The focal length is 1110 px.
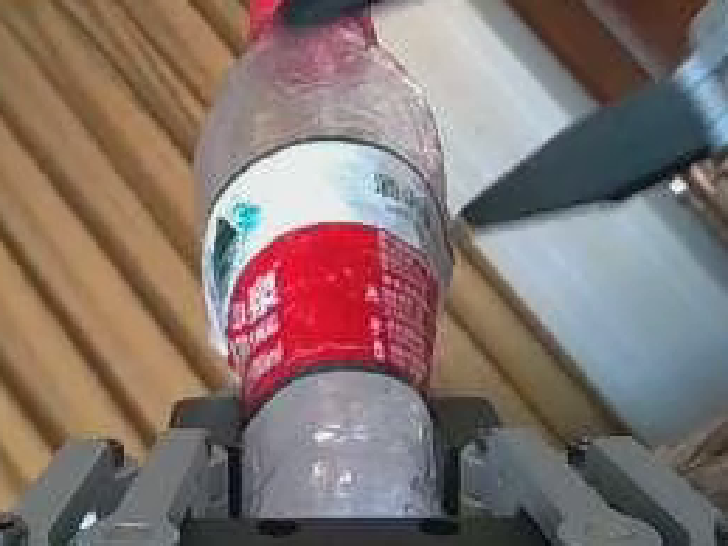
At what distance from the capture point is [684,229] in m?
2.097

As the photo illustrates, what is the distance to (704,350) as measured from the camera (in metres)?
2.201

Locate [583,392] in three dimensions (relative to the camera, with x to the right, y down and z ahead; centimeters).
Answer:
(52.7, 28.5, 277.9)

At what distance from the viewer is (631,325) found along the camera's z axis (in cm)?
228.8

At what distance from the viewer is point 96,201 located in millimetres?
2550

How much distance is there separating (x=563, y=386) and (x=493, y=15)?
1.045 metres

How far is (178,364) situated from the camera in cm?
245.5

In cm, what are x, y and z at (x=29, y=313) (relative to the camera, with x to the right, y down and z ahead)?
(-71.6, 8.7, 234.1)

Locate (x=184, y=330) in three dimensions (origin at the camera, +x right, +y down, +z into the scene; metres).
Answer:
(-0.407, 0.128, 2.495)

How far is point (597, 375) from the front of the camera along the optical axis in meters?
2.404

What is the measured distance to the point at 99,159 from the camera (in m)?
2.611

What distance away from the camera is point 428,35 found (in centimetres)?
226.2

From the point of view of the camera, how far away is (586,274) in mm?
2304
